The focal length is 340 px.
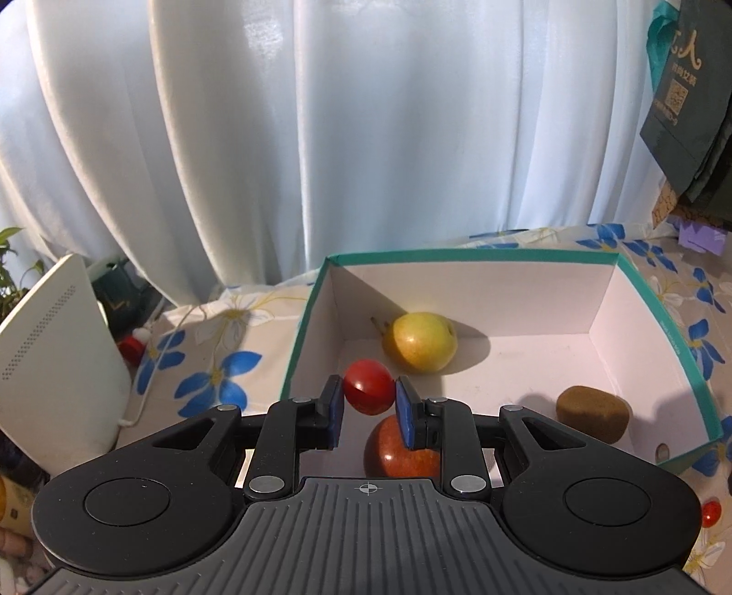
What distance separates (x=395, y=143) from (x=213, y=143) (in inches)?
8.65

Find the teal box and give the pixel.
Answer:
(691, 369)

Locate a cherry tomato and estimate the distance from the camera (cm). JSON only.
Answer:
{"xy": [368, 392], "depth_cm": 12.8}

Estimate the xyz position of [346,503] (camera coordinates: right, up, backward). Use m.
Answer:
(-0.004, -0.038, -0.057)

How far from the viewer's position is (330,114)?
1.123ft

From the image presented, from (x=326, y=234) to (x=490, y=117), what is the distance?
278 millimetres

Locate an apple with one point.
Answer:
(403,451)

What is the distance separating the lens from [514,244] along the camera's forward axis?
45.5 centimetres

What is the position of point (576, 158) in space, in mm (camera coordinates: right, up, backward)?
(332, 227, -433)

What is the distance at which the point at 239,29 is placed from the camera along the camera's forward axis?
10.36 inches

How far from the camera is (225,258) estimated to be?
41.9 centimetres

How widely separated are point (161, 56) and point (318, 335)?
0.319 m

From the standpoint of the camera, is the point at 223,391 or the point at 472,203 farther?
the point at 472,203

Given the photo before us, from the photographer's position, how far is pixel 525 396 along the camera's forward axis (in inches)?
11.22

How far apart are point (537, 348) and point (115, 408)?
0.466 metres

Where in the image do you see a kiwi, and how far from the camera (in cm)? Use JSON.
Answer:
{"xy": [593, 414], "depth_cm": 22.4}

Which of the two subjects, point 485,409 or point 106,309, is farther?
point 106,309

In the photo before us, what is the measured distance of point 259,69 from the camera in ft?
0.990

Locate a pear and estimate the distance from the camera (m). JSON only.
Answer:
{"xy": [421, 342], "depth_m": 0.287}

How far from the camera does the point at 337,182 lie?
0.405 m

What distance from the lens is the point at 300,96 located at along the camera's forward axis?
0.315 meters

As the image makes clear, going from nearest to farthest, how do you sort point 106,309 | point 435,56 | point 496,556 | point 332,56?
point 496,556, point 332,56, point 435,56, point 106,309
